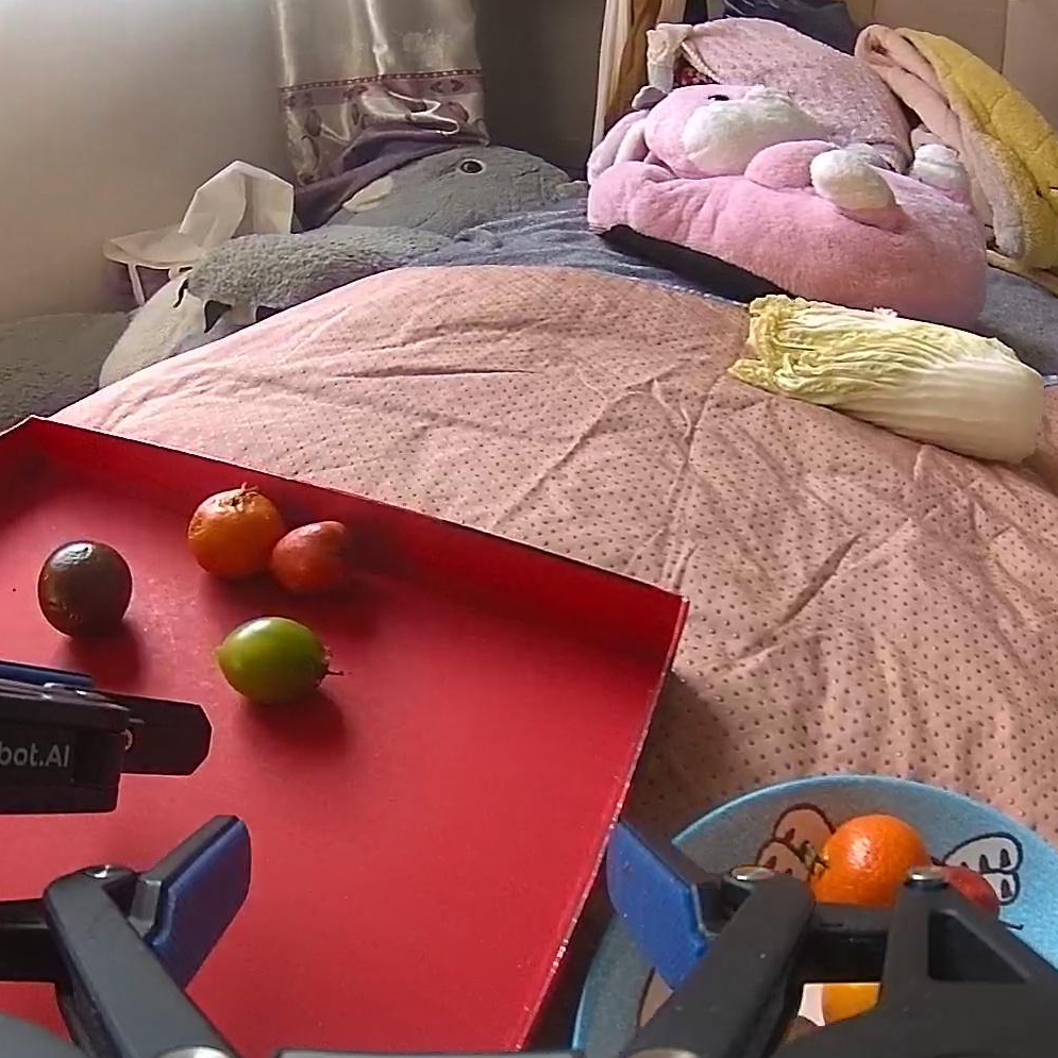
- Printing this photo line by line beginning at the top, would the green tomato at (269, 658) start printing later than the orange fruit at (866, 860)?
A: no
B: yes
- A
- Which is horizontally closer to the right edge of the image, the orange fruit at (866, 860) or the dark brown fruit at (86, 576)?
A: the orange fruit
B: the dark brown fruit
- A
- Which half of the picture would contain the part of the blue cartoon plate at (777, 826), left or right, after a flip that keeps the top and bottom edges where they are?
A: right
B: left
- B
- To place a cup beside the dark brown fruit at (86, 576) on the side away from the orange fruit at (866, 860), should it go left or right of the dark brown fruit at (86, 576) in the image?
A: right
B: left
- B
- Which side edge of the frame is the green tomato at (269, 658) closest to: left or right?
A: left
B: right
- A
